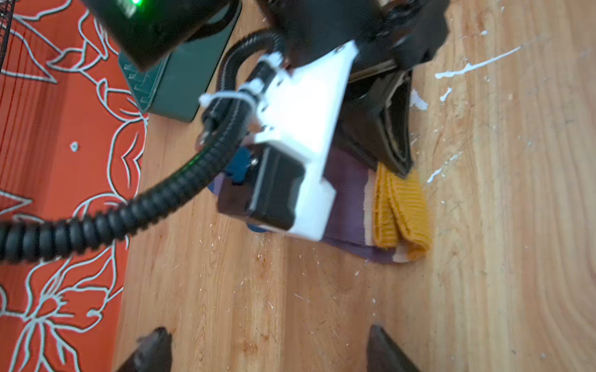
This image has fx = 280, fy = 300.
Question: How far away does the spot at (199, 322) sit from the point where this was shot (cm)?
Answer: It's roughly 38.3 cm from the lens.

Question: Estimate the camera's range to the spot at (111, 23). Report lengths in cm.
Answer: I'd estimate 9.5 cm.

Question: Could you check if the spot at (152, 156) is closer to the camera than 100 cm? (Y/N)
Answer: Y

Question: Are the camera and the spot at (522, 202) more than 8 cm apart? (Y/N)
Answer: Y

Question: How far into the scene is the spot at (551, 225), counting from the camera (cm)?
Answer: Somewhere near 18.2 cm.

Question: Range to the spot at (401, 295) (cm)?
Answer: Estimated at 22.6 cm.

